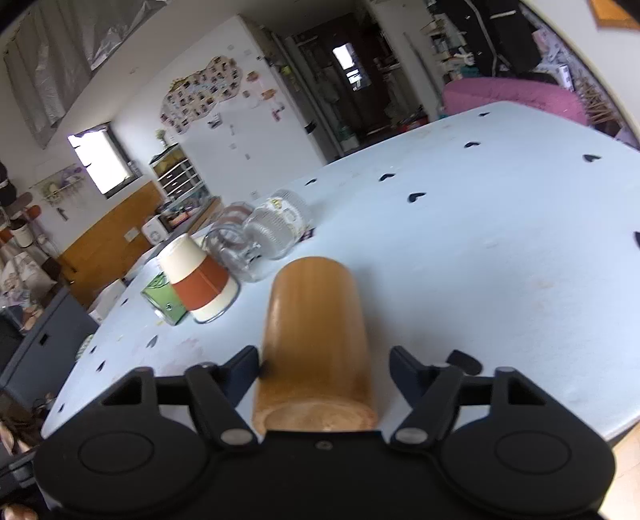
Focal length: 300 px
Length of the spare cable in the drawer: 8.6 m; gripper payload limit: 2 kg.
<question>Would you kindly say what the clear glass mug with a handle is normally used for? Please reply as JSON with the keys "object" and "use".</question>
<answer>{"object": "clear glass mug", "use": "holding drinks"}</answer>
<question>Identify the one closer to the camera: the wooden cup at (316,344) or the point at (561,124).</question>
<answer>The wooden cup at (316,344).</answer>
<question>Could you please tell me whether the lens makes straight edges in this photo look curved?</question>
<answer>Yes, the wide-angle lens visibly bends straight edges, especially towards the sides of the photo.</answer>
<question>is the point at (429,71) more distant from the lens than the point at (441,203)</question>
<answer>Yes.</answer>
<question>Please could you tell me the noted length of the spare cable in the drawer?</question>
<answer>8.6 m</answer>
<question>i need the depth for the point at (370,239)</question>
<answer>Roughly 34 centimeters.</answer>
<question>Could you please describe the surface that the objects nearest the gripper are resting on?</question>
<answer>They are on a pale, whitish tabletop scattered with small dark marks, some of them heart-shaped.</answer>
